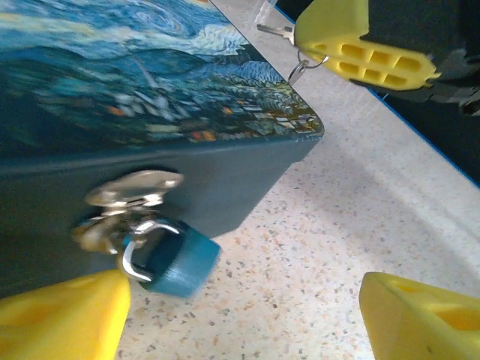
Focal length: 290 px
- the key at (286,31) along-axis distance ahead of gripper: 10.0 cm
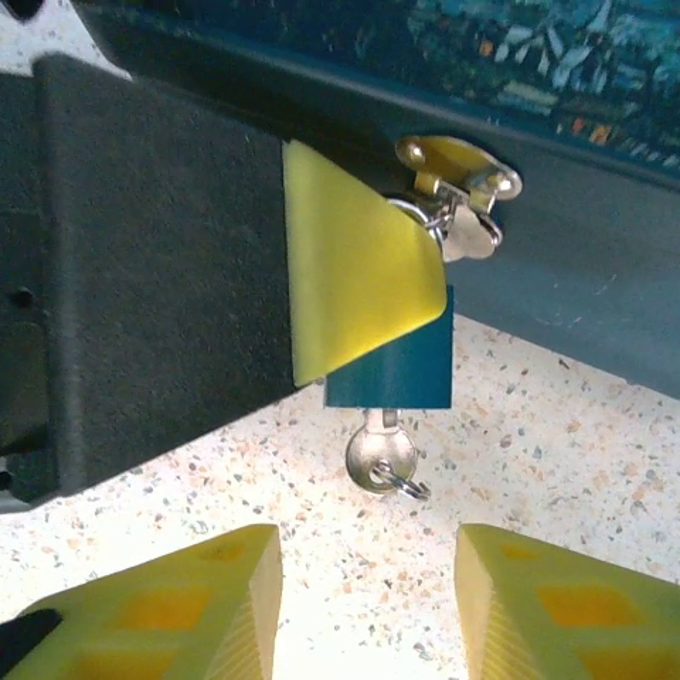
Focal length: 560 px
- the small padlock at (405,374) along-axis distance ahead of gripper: 2.2 cm
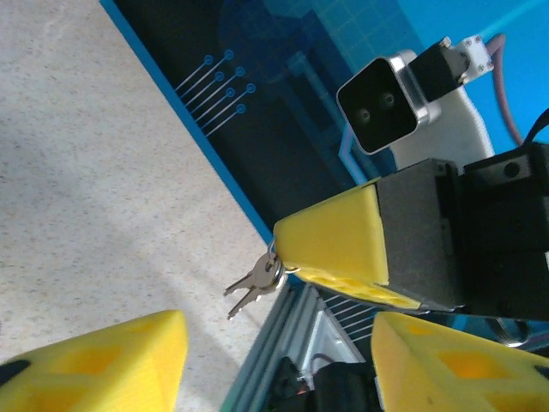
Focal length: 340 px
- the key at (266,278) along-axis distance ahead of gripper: 3.2 cm
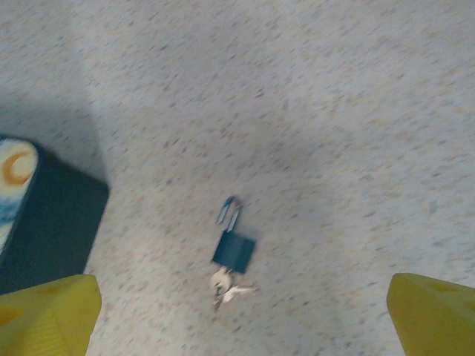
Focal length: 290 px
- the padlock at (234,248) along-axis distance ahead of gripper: 9.0 cm
